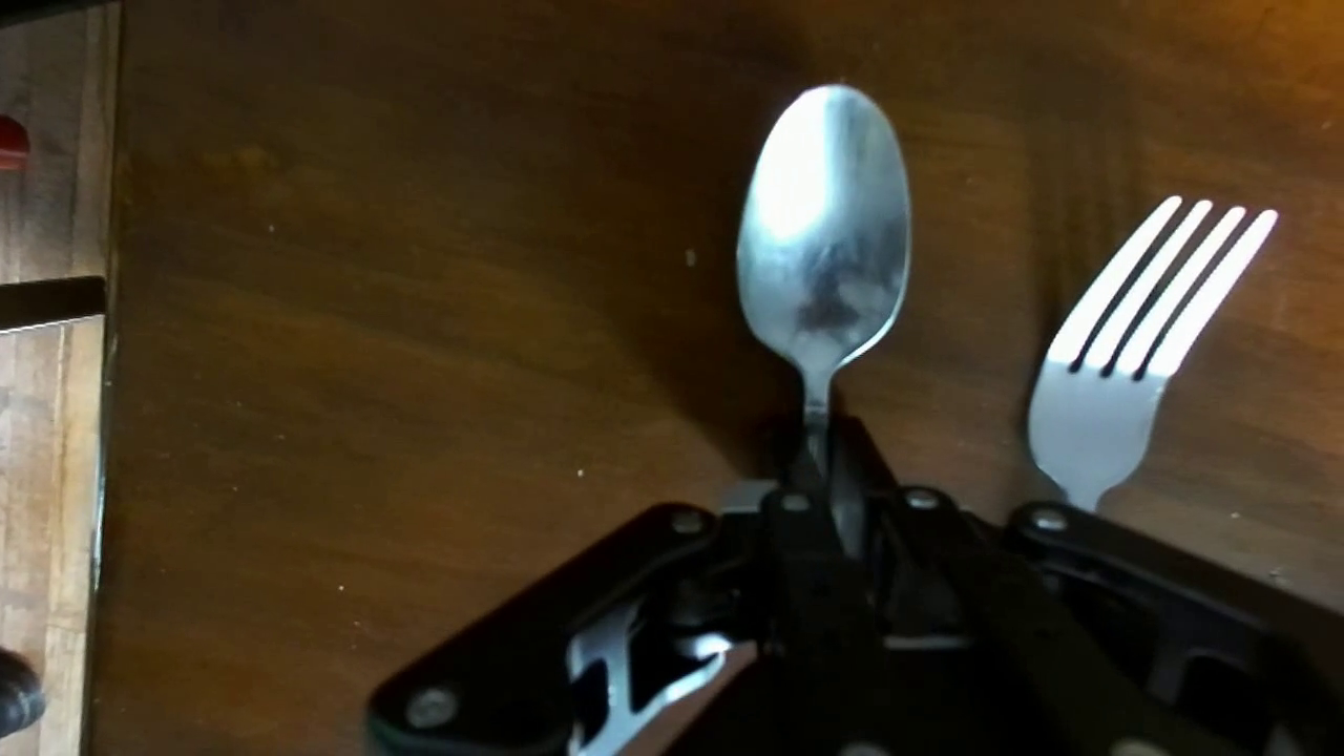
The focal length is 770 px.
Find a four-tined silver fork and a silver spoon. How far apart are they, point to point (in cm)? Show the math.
Four-tined silver fork: pixel (1109, 390), depth ≈ 16.7 cm
Silver spoon: pixel (823, 222), depth ≈ 15.4 cm
Gap in the image plane ≈ 7.3 cm
Depth gap = 16.7 − 15.4 = 1.3 cm
Distance = √(gap in the image plane² + depth gap²) = √(7.3² + 1.3²) = 7.4 cm
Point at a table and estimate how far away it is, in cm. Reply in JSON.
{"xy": [421, 442], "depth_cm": 17.3}
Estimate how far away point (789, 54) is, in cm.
15.1
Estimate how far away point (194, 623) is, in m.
0.186
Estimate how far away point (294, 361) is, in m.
0.168
